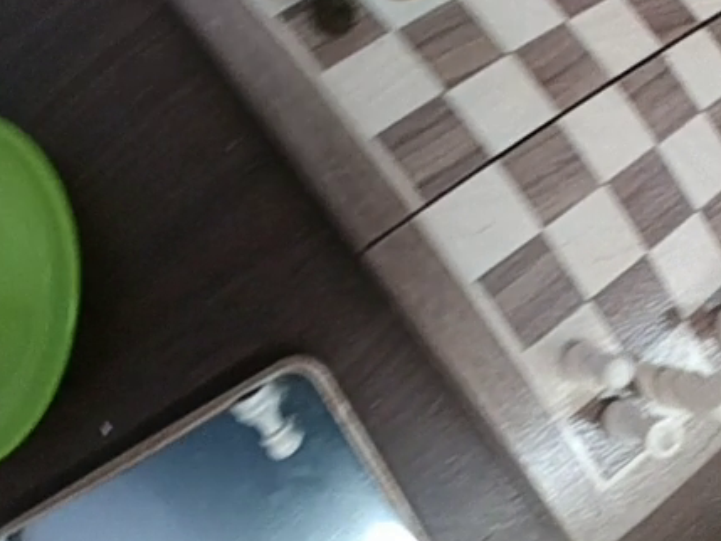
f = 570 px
Query: Report the depth value at point (315,254).
A) 21 cm
B) 10 cm
C) 5 cm
D) 45 cm
Result: A
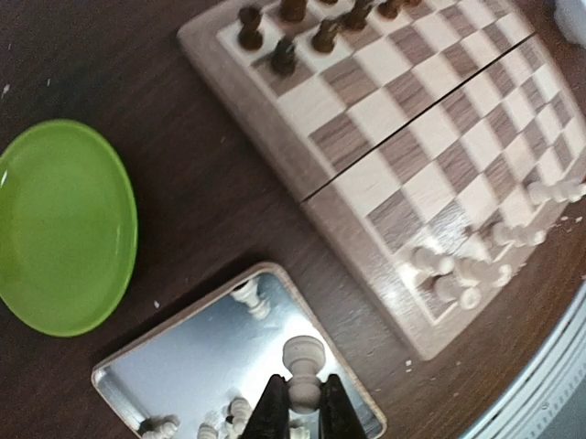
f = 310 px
Query: Report the depth value at point (146,48).
A) 87 cm
B) 40 cm
C) 18 cm
Result: C
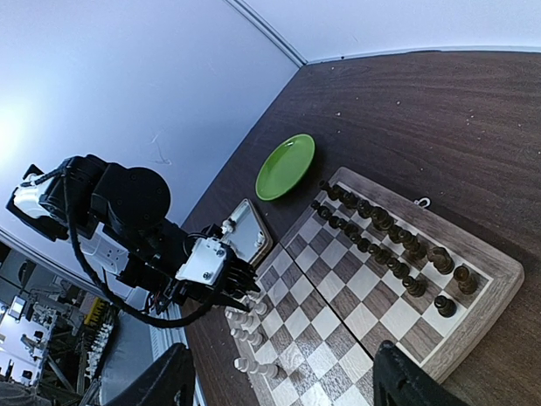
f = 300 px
Query: Report the depth value at point (55,369).
A) 554 cm
B) 270 cm
C) 188 cm
D) 387 cm
Result: B
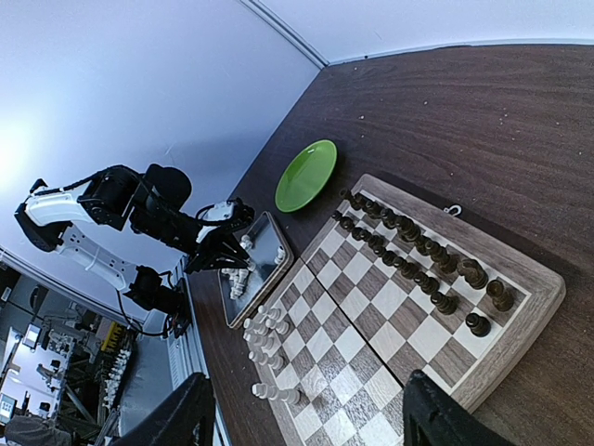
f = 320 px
Query: Report the depth value at point (263,394).
A) 28 cm
B) 17 cm
Result: A
